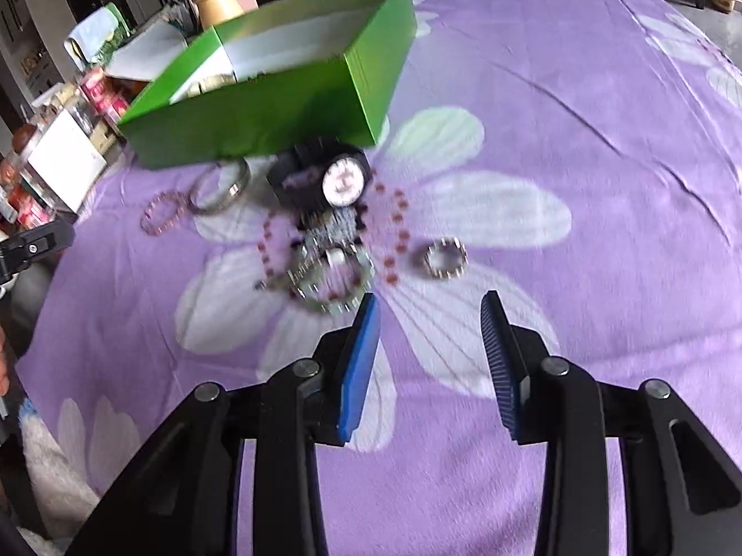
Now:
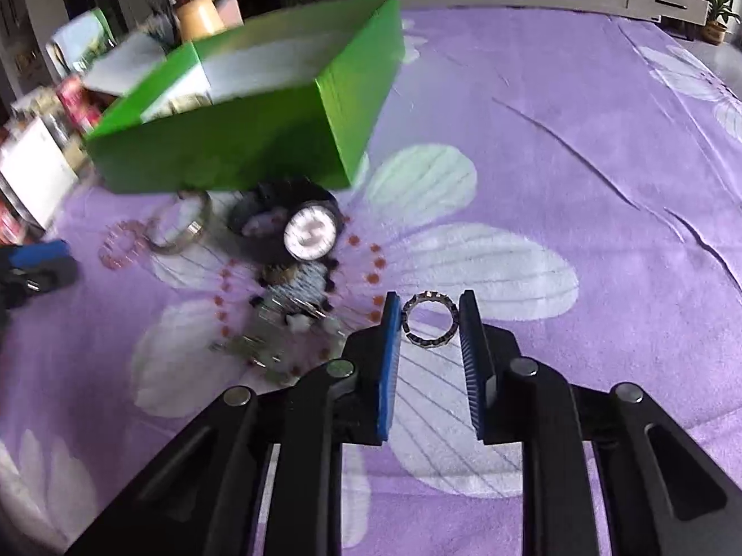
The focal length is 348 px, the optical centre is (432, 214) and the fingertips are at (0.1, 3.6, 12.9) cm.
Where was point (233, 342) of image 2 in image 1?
[277, 279]
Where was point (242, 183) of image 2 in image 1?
[277, 147]
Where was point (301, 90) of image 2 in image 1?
[327, 64]
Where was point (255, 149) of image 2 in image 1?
[286, 117]
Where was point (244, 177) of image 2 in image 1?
[279, 141]
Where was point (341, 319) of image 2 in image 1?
[372, 252]
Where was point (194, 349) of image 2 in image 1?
[239, 290]
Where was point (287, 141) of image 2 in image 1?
[317, 108]
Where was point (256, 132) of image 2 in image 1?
[286, 103]
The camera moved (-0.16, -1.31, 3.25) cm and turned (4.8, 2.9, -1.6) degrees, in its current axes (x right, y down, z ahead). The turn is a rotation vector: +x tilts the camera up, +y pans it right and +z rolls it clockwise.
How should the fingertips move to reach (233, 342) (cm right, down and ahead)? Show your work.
In image 1: (277, 279)
Lens distortion: too large to triangulate
Depth by eye: about 14.4 cm
Right of the camera: about -9.9 cm
Down from the camera: about 6.4 cm
Offset = (right, down, depth) - fingertips = (-9.9, 6.4, 14.4) - (0.1, 3.6, 12.9) = (-10.0, 2.8, 1.5) cm
If I closed now, would that point be between the fingertips? no
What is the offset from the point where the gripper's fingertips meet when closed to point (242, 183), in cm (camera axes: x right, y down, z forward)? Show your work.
In image 1: (277, 147)
Lens distortion: too large to triangulate
Depth by eye: about 20.9 cm
Right of the camera: about -12.8 cm
Down from the camera: about -2.1 cm
Offset = (right, down, depth) - fingertips = (-12.8, -2.1, 20.9) - (0.1, 3.6, 12.9) = (-12.9, -5.7, 8.0) cm
If I closed now, would that point be between the fingertips? no
